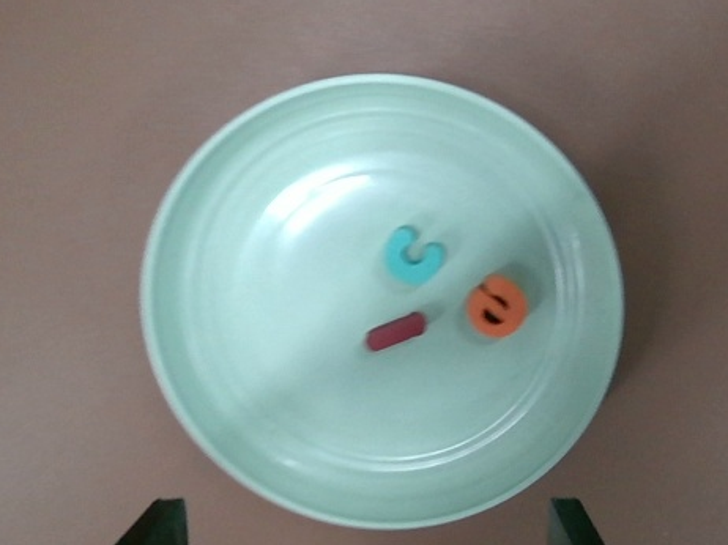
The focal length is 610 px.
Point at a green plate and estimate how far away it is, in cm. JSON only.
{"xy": [345, 352], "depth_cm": 27.2}
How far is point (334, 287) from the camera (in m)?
0.264
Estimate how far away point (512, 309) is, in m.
0.257
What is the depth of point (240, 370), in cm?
27.3
